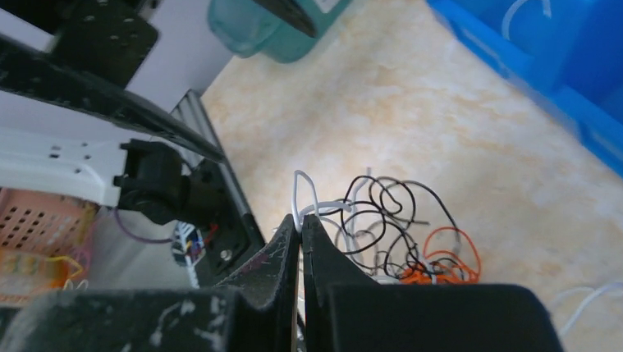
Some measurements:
So how far away from us is point (385,22) in this picture? Use a full sentence. In this image, the depth of point (385,22) is roughly 447 millimetres.
Let me know the depth of point (201,100). Use a full sentence. Along the camera's viewing axis, point (201,100) is 679 millimetres out.
So how far away from us is point (126,201) in this picture? Use a full sentence. From the lens, point (126,201) is about 402 millimetres away.
Camera-to-point (612,240) range? Use a full sentence. Point (612,240) is at a depth of 241 millimetres.
Of point (318,278) and point (270,142), which sits deeper in the scene? Use a full sentence. Looking at point (318,278) and point (270,142), the one further back is point (270,142).
What is the distance between the camera and point (490,8)? Use a full sentence. The distance between the camera and point (490,8) comes out to 357 millimetres.
